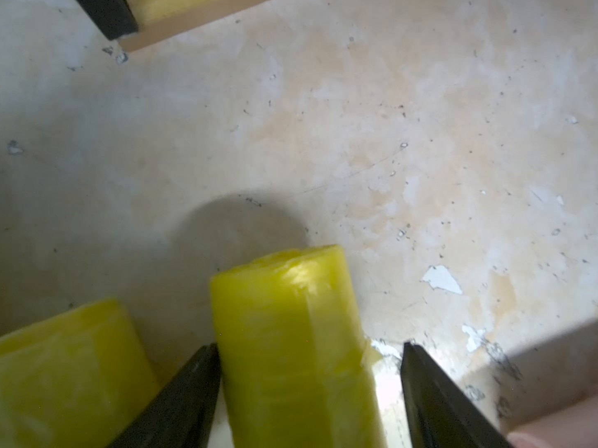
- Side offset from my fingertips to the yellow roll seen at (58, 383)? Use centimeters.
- left 7.0 cm
